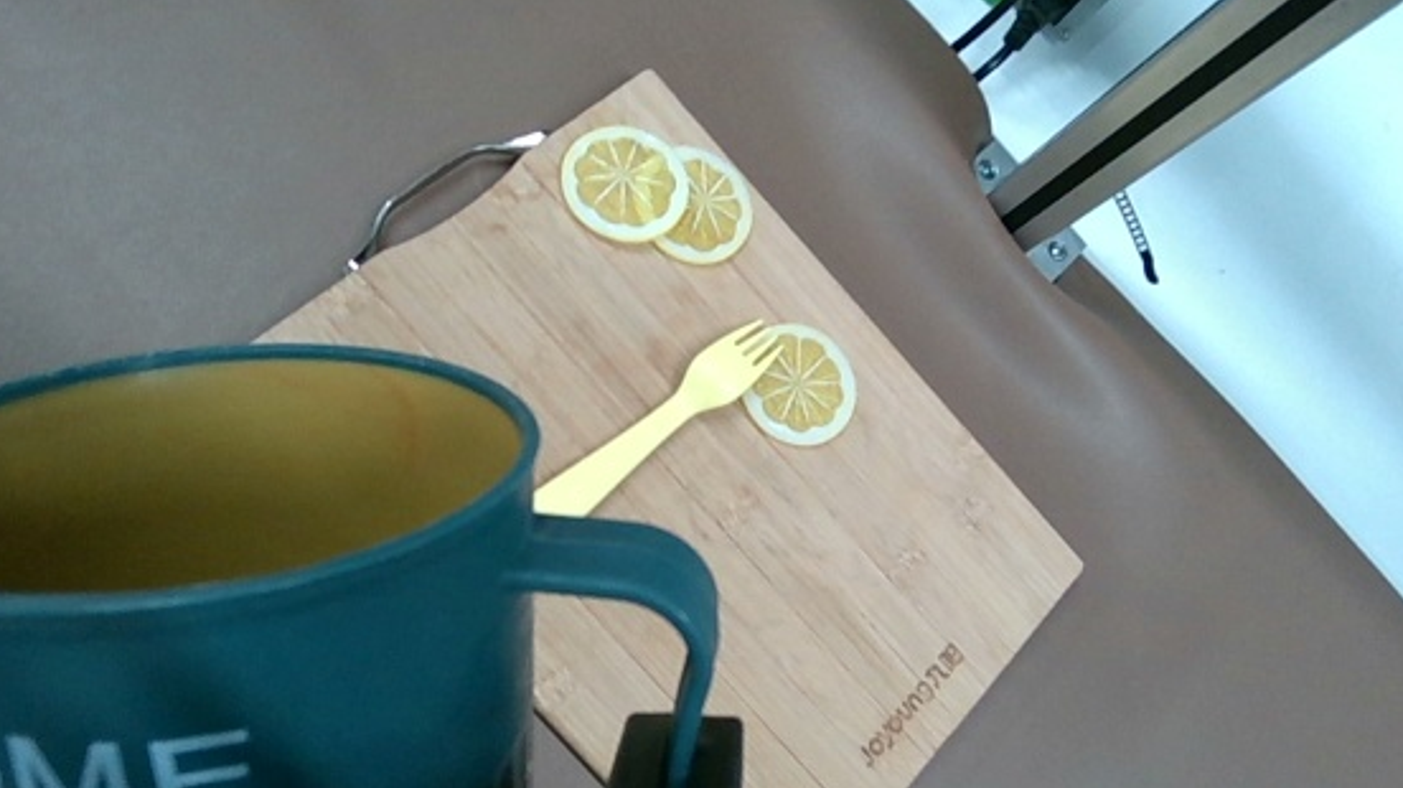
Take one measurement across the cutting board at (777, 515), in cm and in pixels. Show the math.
Actual size ≈ 32.2 cm
Endpoints: (465, 211), (971, 704)
Size in the image = √((971 − 465)² + (704 − 211)²) = 706 px
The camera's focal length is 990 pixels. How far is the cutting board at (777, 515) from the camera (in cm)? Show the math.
Distance = focal length × actual size / size in the image = 990 × 32.2 / 706 = 45.2 cm
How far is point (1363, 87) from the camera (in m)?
0.696
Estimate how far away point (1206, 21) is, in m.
0.387
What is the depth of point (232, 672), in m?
0.092
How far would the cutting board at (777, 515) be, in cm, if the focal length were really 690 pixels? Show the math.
Distance = focal length × actual size / size in the image = 690 × 32.2 / 706 = 31.5 cm
